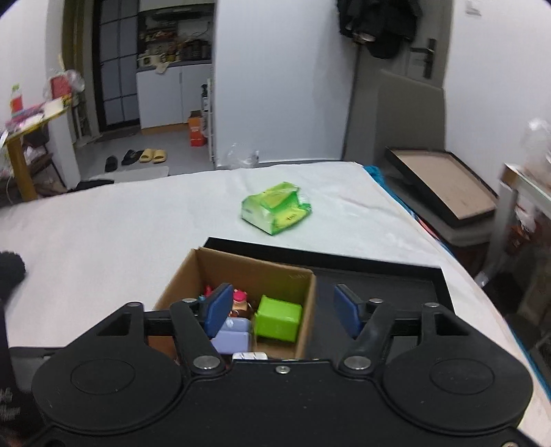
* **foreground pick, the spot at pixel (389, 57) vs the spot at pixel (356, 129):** the spot at pixel (389, 57)
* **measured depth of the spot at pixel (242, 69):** 1.28 meters
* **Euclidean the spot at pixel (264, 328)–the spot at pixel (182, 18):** 3.14 meters
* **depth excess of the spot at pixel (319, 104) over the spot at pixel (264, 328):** 1.27 meters
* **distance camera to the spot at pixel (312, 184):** 0.67 meters
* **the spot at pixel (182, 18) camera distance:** 1.95 meters
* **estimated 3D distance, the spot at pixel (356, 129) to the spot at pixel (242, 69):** 0.85 meters
